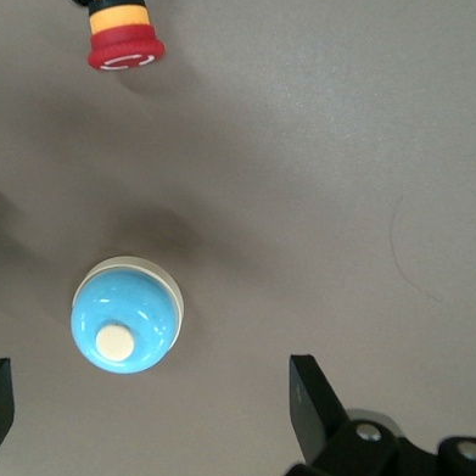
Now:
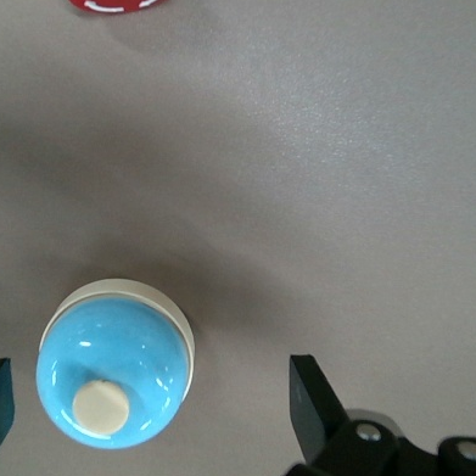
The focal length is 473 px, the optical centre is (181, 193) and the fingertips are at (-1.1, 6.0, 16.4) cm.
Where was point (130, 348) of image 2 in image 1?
[135, 304]
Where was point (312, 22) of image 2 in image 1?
[263, 71]
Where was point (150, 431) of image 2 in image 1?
[150, 361]
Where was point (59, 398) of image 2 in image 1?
[87, 338]
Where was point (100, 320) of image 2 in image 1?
[114, 285]
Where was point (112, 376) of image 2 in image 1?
[122, 322]
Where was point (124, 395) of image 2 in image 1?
[131, 334]
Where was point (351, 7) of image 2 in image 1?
[291, 60]
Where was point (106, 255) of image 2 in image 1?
[119, 239]
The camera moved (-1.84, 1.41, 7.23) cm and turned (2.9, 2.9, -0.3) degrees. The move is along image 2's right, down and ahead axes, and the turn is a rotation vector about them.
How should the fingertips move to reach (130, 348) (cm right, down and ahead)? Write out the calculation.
Match in image 1: (135, 304)
Lens distortion: small
Without the rotation = (135, 304) rotated by (-2.9, -2.9, 0.3) degrees = (109, 330)
Disparity in x = 109 - 130 = -21 px
Pixels from centre = 109 - 181 = -72 px
Depth = (focal length × move right - pixels from centre × move ahead) / disparity = (473 × (-1.84) - (-72) × 7.23) / (-21) = (-870.32 - (-520.56)) / (-21) = -349.76 / (-21) = 16.7 cm
Right of the camera = (x - centre x) × depth / focal length = (130 - 181) × 16.7 / 473 = -1.8 cm
Down from the camera = (y - centre y) × depth / focal length = (348 - 193) × 16.7 / 473 = 5.5 cm
From the fingertips = (right, down, depth) - fingertips = (-1.8, 5.5, 16.7) - (-1.1, 6.0, 16.4) = (-0.7, -0.5, 0.3) cm
Between the fingers? yes
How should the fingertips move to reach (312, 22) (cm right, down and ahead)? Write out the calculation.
Match in image 1: (263, 71)
Lens distortion: small
Without the rotation = (263, 71) rotated by (-2.9, -2.9, 0.3) degrees = (238, 97)
Disparity in y = 97 - 22 = 75 px
Pixels from centre = 97 - 193 = -96 px
Depth = (focal length × move down - pixels from centre × move ahead) / disparity = (473 × 1.41 - (-96) × 7.23) / 75 = (666.93 - (-694.08)) / 75 = 1361.01 / 75 = 18.1 cm
Right of the camera = (x - centre x) × depth / focal length = (312 - 181) × 18.1 / 473 = 5.0 cm
Down from the camera = (y - centre y) × depth / focal length = (22 - 193) × 18.1 / 473 = -6.5 cm
From the fingertips = (right, down, depth) - fingertips = (5.0, -6.5, 18.1) - (-1.1, 6.0, 16.4) = (6.1, -12.5, 1.7) cm
Between the fingers? no
